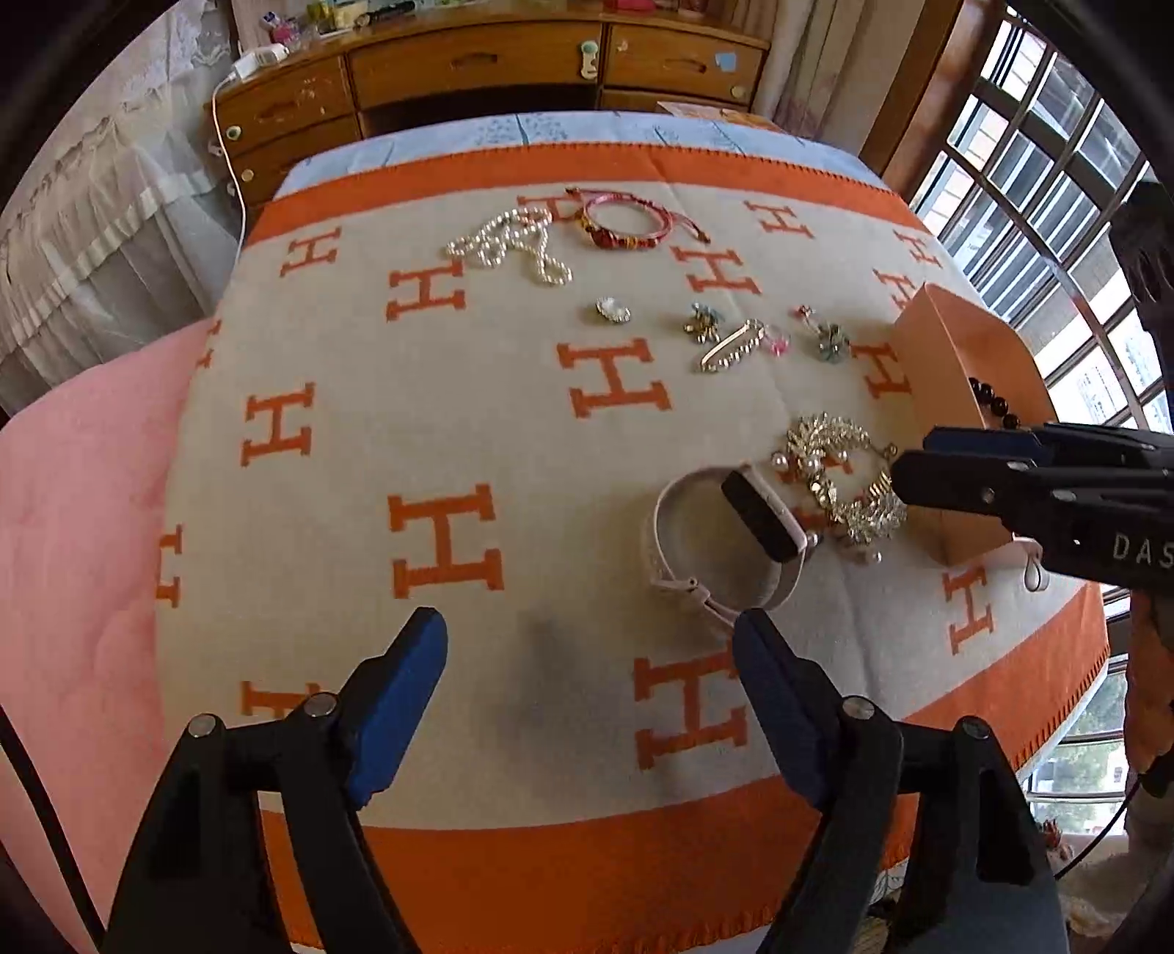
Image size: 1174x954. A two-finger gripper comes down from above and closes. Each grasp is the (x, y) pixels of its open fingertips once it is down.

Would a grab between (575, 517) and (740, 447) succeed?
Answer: No

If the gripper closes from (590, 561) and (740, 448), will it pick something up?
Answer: No

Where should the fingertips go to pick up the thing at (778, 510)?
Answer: [[621, 525], [814, 553]]

